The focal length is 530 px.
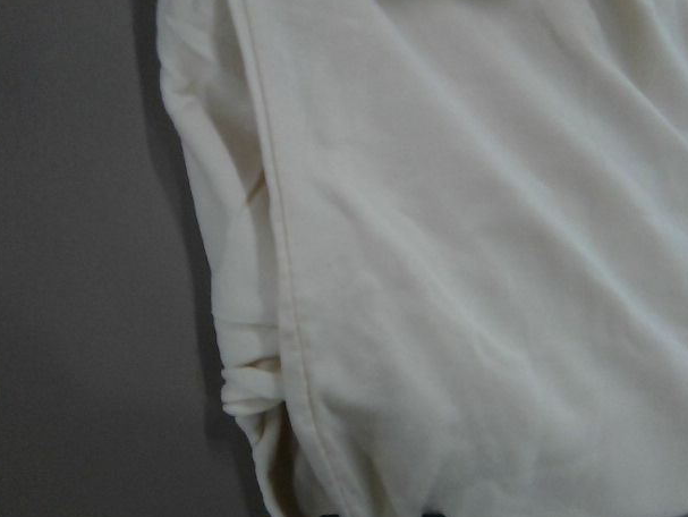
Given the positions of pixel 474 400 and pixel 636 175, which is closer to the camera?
pixel 474 400

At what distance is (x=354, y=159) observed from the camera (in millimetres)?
157

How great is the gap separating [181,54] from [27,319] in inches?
3.33

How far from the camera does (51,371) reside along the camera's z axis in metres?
0.146

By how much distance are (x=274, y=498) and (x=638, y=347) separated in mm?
127

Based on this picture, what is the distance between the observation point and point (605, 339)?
0.571 feet

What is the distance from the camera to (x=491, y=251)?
0.547 ft

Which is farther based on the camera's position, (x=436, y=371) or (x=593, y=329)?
(x=593, y=329)

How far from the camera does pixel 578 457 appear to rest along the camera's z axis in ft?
0.525

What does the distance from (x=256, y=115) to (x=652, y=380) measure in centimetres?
15.3

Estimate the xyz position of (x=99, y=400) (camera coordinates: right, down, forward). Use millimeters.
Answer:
(-69, 40, 149)

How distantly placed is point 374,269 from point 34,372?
0.322 ft

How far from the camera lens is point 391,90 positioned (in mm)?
163

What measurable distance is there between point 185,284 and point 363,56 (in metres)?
0.087

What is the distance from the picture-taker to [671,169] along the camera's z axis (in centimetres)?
19.4

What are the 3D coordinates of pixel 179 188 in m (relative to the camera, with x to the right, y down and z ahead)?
(-0.049, -0.021, 0.156)

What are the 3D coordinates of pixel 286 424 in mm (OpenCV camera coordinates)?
(-17, 48, 153)

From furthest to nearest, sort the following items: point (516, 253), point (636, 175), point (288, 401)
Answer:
point (636, 175) > point (516, 253) > point (288, 401)

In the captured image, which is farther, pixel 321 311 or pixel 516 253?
pixel 516 253

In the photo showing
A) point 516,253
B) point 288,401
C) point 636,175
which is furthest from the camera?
point 636,175

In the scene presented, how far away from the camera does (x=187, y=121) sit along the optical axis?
5.85 inches

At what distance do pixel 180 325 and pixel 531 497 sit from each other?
117 millimetres

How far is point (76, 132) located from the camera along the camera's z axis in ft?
0.493
